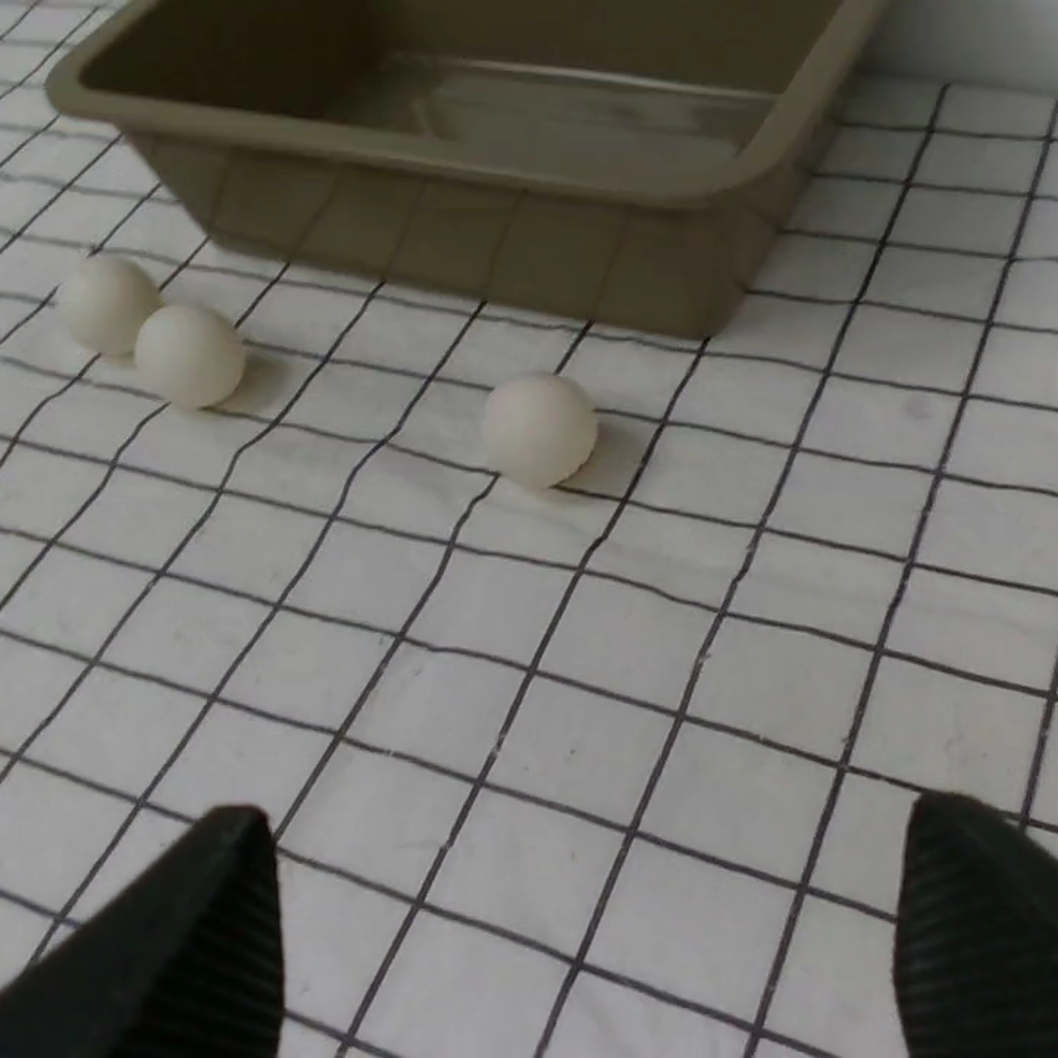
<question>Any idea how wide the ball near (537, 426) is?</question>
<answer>Around 3.9 centimeters</answer>
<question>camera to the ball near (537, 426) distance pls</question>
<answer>Around 43.6 centimeters</answer>
